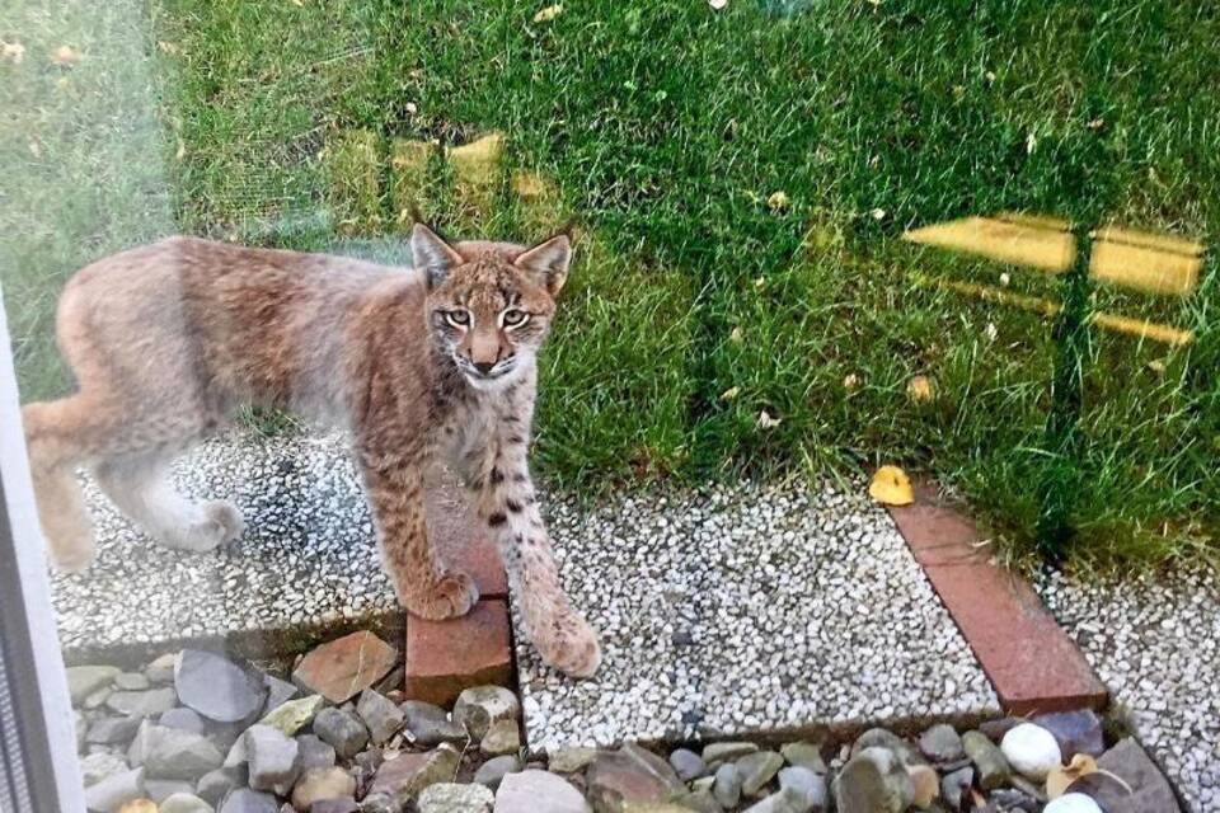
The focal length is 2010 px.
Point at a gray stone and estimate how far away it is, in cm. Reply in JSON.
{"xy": [217, 686], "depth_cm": 235.6}
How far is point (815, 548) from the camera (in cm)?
238.0
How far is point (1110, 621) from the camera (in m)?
2.39
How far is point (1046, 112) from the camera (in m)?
2.27
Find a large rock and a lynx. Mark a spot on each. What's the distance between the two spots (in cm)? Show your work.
Large rock: pixel (346, 666), depth ≈ 235.8 cm
Lynx: pixel (318, 366), depth ≈ 230.1 cm
Difference in the image plane ≈ 35.2 cm
Depth difference = 235.8 - 230.1 = 5.7 cm
Straight-line distance = √(difference in the image plane² + depth difference²) = √(35.2² + 5.7²) = 35.7 cm
